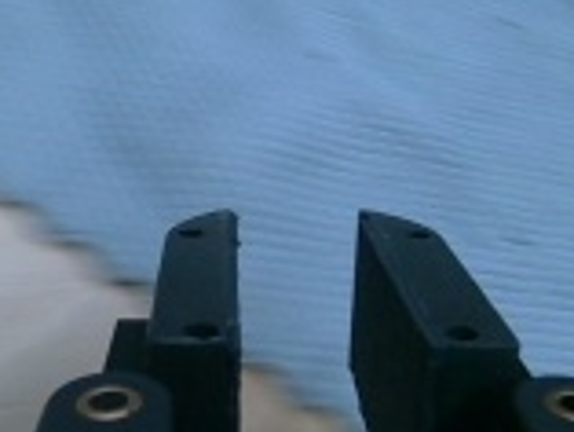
The point at (20,324) sits 0.15m from the camera.
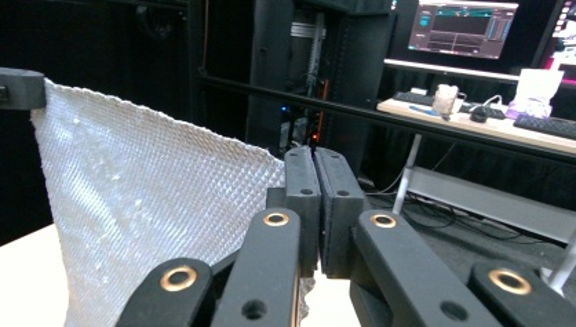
The point at (546,115) sits 1.12m from the camera.
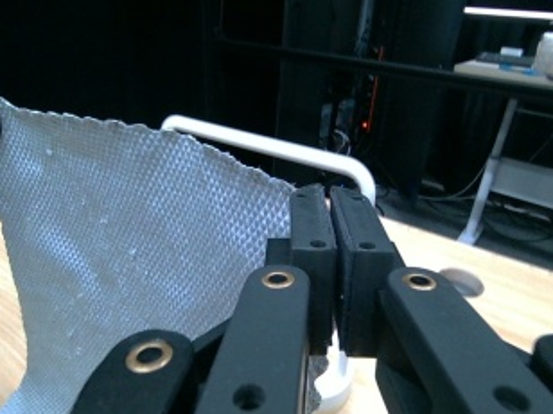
The point at (419,257) sits 0.46m from the camera.
